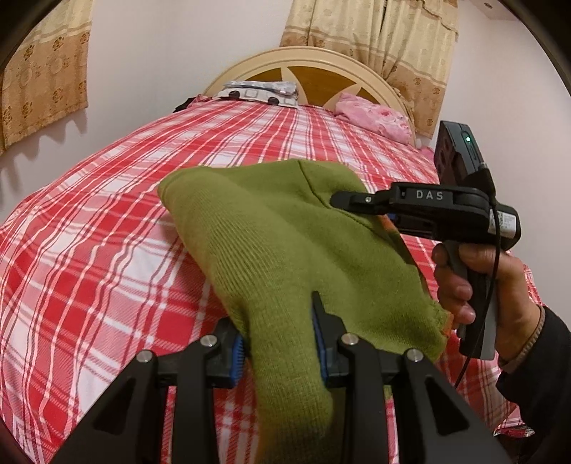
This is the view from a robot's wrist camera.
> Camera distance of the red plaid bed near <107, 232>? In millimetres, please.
210
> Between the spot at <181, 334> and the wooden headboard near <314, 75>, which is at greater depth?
wooden headboard near <314, 75>
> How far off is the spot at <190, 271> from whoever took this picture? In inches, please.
8.1
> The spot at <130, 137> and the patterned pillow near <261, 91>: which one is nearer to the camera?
spot at <130, 137>
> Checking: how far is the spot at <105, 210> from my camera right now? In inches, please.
9.2
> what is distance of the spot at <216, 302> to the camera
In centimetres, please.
18.9
